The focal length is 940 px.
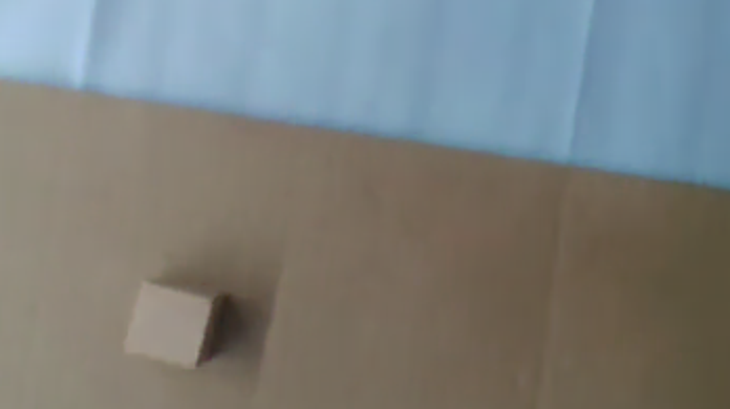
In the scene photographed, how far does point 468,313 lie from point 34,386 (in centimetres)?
19.0

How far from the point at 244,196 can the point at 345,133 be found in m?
0.052

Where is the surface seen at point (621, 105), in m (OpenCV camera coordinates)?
(0.112, -0.043, 0.410)

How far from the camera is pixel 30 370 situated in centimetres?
41.7

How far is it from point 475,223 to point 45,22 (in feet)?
0.683

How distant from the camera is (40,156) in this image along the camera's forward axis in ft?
1.372

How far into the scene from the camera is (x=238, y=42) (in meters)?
0.419

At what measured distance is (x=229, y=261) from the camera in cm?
41.3

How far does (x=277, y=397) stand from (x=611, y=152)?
0.180m

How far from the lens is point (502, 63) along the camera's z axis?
413 mm

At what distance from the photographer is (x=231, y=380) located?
41.2 cm

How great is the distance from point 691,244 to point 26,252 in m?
0.287

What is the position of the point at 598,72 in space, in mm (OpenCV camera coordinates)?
(102, -58, 411)

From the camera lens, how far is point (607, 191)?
0.405 metres

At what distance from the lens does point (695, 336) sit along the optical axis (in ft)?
1.314

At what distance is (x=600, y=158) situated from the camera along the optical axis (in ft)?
1.344

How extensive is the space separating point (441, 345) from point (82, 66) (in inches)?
7.83

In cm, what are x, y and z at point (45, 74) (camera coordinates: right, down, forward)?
(-14.0, -5.7, 42.3)
